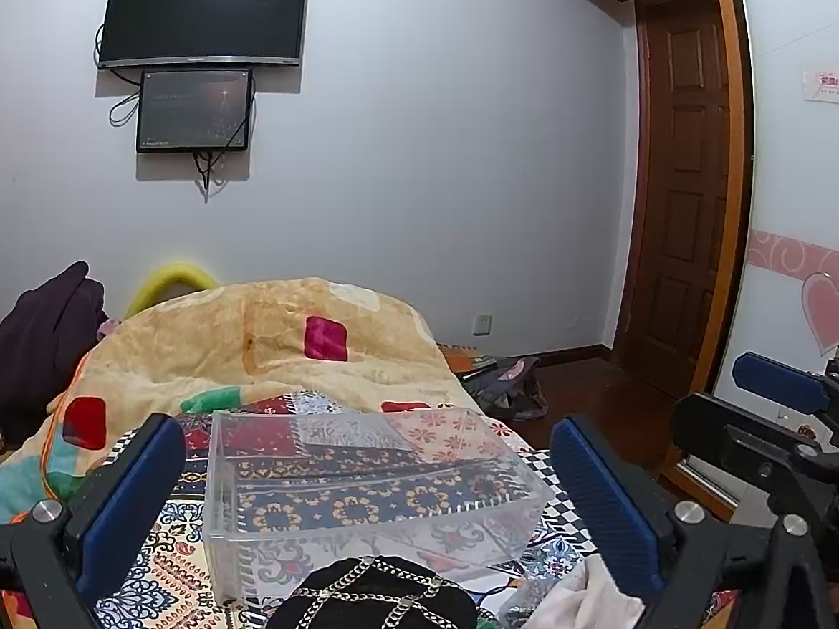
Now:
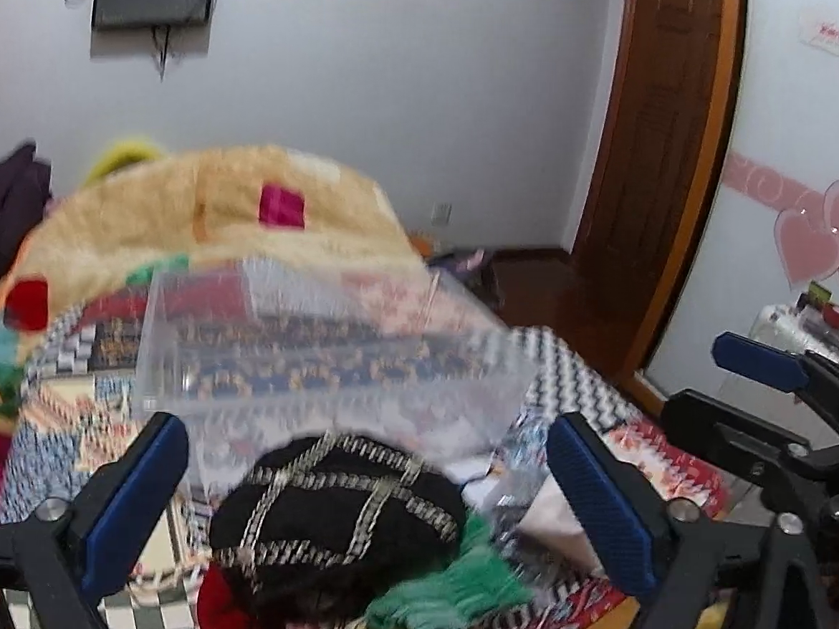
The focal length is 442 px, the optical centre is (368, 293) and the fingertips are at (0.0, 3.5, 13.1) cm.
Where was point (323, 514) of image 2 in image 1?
[356, 621]
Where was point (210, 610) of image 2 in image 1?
out of view
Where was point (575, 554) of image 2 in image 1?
out of view
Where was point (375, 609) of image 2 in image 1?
out of view
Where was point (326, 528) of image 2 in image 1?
out of view
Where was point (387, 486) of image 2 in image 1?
[410, 599]
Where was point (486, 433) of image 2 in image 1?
[508, 549]
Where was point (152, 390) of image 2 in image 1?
[214, 522]
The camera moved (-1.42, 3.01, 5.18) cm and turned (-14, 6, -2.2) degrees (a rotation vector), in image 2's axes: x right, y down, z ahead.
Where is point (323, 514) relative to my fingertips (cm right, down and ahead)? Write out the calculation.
Match in image 1: (356, 621)
Lens distortion: too large to triangulate
Depth by eye ≈ 16.1 cm
Right of the camera ≈ -1.8 cm
Down from the camera ≈ 8.9 cm
From the fingertips = (right, down, depth) - fingertips = (-1.8, 8.9, 16.1) - (0.0, 3.5, 13.1) = (-1.8, 5.4, 3.0) cm
Between the fingers? no
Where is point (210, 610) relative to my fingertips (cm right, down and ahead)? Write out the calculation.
Match in image 1: out of view, so can't triangulate
Depth by eye ≈ 15.1 cm
Right of the camera ≈ -7.1 cm
Down from the camera ≈ 14.3 cm
From the fingertips = (right, down, depth) - fingertips = (-7.1, 14.3, 15.1) - (0.0, 3.5, 13.1) = (-7.1, 10.8, 2.0) cm
Between the fingers? no
